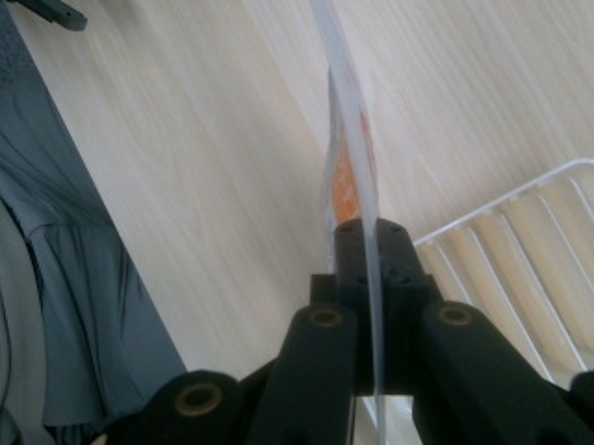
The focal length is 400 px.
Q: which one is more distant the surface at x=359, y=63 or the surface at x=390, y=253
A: surface at x=359, y=63
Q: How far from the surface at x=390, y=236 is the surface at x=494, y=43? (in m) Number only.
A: 0.31
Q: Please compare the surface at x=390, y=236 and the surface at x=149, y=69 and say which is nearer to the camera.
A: surface at x=390, y=236
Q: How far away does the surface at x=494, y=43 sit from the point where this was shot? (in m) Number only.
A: 0.33
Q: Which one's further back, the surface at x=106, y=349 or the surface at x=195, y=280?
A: surface at x=106, y=349
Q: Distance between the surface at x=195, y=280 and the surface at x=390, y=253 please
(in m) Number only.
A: 0.28
